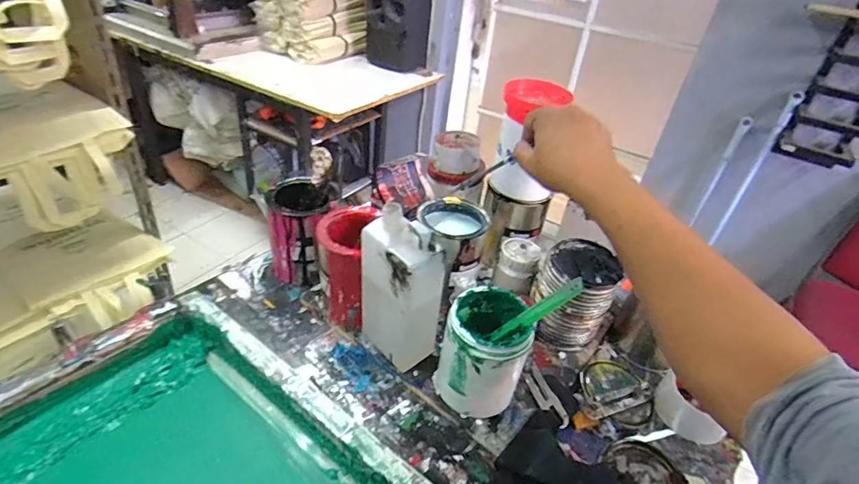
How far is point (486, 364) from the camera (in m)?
0.524
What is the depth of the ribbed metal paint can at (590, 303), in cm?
67.0
